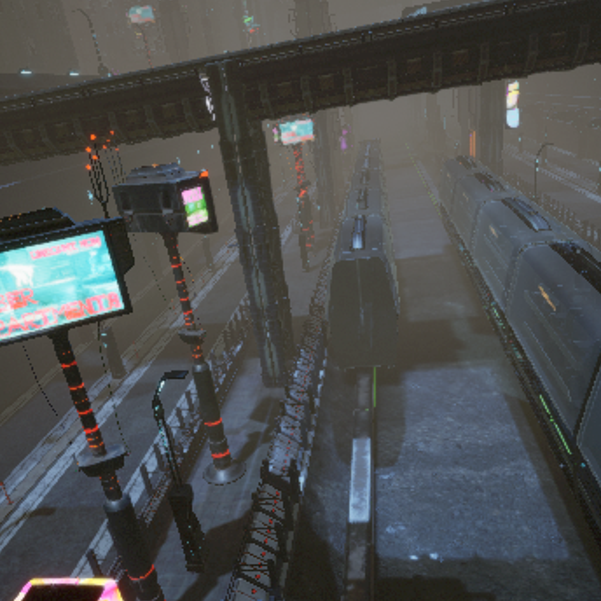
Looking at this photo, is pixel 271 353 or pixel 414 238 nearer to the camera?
pixel 271 353

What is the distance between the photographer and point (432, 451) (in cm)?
1931

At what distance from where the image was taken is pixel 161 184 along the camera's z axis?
14.1 metres

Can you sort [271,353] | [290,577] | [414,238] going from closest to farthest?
[290,577], [271,353], [414,238]

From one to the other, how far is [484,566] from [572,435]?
4.08 meters

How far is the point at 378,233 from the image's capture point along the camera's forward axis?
28.9 metres

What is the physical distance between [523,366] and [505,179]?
44338mm

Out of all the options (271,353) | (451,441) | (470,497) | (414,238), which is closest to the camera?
(470,497)

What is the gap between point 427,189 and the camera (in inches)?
2662

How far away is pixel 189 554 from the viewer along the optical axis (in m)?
13.5

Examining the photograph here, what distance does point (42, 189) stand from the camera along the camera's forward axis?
30028 mm

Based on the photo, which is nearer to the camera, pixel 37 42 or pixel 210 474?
pixel 210 474

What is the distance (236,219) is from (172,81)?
15.9 ft

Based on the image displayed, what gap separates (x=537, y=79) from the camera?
84915mm

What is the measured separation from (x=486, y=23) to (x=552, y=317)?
865 cm

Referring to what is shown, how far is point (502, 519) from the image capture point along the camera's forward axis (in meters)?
15.7

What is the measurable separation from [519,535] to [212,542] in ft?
28.0

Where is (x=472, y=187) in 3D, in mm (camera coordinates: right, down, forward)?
(10320, -6502, 35921)

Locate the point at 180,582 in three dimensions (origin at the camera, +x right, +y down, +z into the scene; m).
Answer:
(-3.09, 7.29, 13.36)

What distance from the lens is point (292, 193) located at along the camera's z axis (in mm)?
73999

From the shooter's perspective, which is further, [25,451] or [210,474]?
[25,451]

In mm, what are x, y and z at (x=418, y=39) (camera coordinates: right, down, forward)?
(3391, -7470, 17952)

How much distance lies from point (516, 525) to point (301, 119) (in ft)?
102
